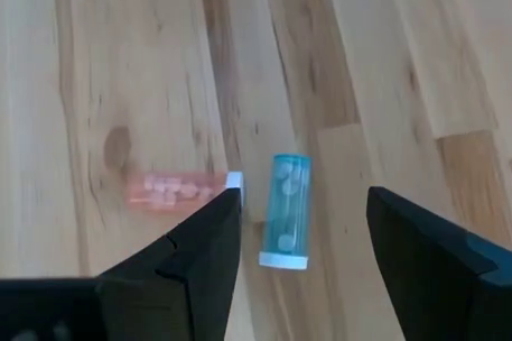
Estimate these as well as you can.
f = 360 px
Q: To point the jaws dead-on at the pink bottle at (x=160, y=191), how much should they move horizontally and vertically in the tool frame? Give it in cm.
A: Move the gripper 8.1 centimetres left and 5.1 centimetres down.
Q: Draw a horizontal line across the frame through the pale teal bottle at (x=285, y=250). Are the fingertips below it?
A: No.
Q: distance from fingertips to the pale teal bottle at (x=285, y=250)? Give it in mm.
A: 95 millimetres.
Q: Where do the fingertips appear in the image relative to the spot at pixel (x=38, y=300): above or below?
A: The fingertips appear above the spot at pixel (x=38, y=300) in the image.
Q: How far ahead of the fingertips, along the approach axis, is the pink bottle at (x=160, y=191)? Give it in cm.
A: Close to 9.8 centimetres.
